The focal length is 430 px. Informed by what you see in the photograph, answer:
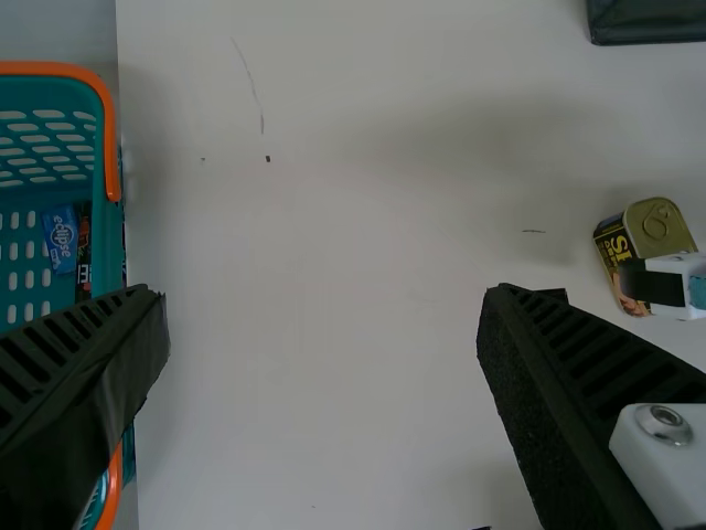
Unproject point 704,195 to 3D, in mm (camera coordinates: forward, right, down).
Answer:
(434, 358, -63)

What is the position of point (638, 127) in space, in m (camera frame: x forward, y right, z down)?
(0.444, 0.297, -0.136)

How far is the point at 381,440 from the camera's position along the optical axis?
1.158 feet

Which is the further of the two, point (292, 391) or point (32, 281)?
point (32, 281)

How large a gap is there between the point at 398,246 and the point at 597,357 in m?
0.308

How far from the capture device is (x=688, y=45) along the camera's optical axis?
0.472 metres

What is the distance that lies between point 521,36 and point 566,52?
0.169 feet

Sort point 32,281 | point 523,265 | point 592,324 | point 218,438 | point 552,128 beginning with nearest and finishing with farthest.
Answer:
point 592,324, point 218,438, point 523,265, point 552,128, point 32,281

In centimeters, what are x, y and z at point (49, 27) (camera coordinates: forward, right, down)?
(48.0, -34.2, -26.0)

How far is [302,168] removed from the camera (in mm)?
396

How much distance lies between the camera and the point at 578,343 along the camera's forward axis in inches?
3.42

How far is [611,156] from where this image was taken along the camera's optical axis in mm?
433

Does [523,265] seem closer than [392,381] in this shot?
No

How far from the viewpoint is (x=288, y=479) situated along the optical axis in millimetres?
339

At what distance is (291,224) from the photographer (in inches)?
15.10

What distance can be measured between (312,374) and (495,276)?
0.186m

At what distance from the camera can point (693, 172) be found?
43.9 cm

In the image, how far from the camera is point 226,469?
0.336 meters

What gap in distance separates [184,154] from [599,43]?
44.5 cm

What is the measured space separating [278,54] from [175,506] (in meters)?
0.404

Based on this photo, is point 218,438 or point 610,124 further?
point 610,124

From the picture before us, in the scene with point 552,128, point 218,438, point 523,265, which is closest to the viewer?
point 218,438

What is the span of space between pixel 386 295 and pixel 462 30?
0.956 ft
